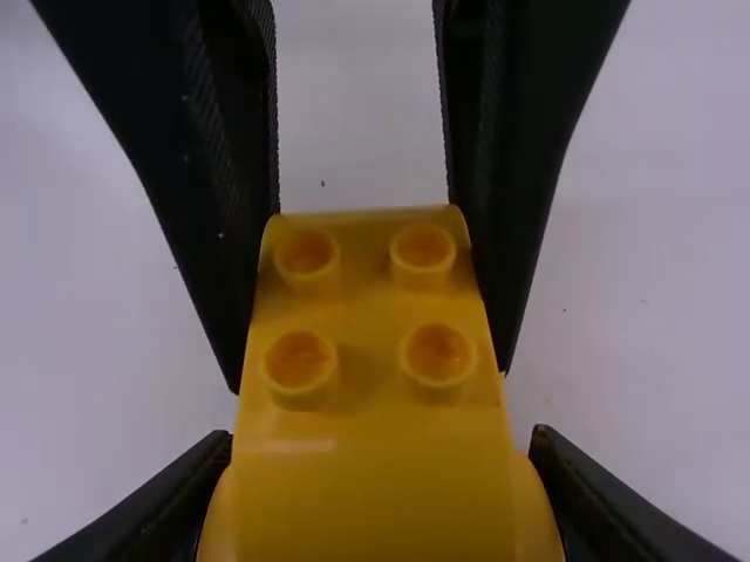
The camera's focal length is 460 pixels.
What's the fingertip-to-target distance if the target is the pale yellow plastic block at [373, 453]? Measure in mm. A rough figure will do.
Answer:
43 millimetres
